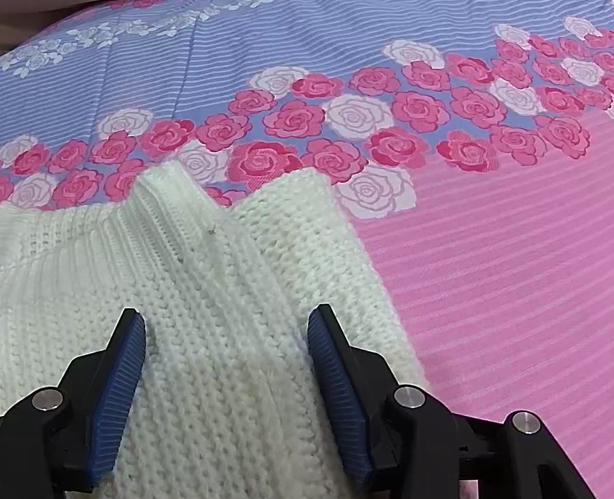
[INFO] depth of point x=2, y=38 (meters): 0.35
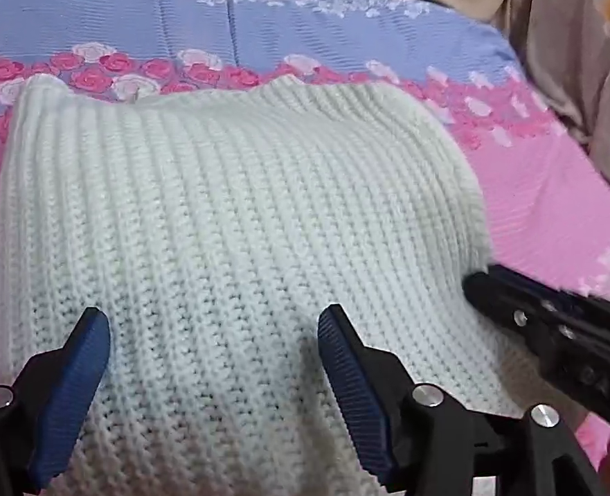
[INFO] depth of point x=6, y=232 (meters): 0.12
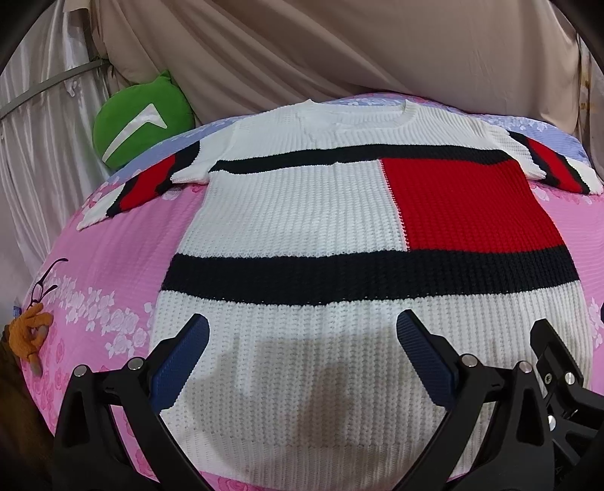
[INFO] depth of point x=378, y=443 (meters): 0.10
